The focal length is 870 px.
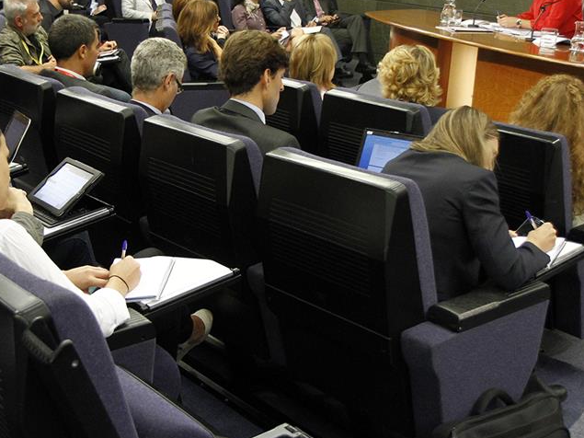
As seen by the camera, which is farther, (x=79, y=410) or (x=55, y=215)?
(x=55, y=215)

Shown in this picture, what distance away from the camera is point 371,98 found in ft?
11.4

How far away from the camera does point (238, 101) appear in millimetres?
3139

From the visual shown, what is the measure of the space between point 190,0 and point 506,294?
12.6 ft

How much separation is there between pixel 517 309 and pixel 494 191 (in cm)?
33

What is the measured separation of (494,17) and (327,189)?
7.27 m

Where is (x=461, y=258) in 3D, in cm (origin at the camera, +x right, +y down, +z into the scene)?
(48, 11, 250)

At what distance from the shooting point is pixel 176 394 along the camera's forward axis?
2.37 meters

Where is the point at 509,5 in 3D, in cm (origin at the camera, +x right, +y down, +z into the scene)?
(220, -218, 894)

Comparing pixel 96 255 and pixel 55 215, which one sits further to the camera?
pixel 96 255

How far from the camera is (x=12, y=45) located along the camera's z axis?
4.95 m

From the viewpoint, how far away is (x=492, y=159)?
261 centimetres

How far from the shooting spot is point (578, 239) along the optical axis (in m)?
3.10

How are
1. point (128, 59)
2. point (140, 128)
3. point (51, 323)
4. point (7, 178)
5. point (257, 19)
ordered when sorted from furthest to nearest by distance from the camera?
1. point (257, 19)
2. point (128, 59)
3. point (140, 128)
4. point (7, 178)
5. point (51, 323)

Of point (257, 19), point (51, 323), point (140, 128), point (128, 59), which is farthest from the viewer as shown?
point (257, 19)

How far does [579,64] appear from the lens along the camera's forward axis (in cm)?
496

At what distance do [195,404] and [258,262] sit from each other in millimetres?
551

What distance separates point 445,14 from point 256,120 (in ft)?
13.2

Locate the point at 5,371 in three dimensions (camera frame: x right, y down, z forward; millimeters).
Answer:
(-471, 250, 1400)

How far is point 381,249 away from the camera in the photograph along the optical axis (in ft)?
7.02

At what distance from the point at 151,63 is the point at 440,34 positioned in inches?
132

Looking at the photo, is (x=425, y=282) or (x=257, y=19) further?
(x=257, y=19)

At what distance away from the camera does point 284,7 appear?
340 inches
